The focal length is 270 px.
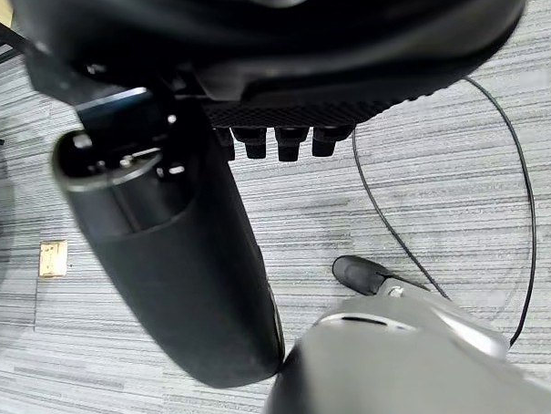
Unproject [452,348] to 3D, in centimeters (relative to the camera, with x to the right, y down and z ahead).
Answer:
(7.3, 5.9, 11.4)

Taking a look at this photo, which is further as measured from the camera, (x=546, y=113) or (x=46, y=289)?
(x=46, y=289)

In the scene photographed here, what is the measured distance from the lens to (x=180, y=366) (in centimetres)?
8.1

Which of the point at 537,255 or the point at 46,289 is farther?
the point at 46,289

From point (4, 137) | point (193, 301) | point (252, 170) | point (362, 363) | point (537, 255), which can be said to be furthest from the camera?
point (4, 137)

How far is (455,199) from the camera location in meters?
0.563

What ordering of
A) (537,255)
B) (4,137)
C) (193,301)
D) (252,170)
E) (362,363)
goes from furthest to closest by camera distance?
(4,137)
(252,170)
(537,255)
(362,363)
(193,301)

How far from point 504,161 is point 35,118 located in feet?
4.729

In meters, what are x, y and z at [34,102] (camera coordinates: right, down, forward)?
(-0.918, -0.396, 1.037)

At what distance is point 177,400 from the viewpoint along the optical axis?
67.4 centimetres

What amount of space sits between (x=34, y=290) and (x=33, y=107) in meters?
0.683

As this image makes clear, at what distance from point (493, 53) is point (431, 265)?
0.585 m

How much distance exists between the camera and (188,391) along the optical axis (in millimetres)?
669

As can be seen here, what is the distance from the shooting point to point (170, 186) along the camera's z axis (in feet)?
0.186

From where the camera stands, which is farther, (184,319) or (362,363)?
(362,363)

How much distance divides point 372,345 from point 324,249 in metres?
0.532

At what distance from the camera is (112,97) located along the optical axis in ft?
0.175

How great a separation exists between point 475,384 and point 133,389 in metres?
0.869

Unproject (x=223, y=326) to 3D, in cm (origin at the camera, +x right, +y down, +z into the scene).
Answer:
(-1.4, 3.3, 7.5)

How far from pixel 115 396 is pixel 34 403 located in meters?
0.317

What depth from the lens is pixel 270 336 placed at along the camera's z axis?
8.9cm

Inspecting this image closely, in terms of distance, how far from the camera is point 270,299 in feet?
0.296

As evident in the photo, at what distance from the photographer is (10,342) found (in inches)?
33.88
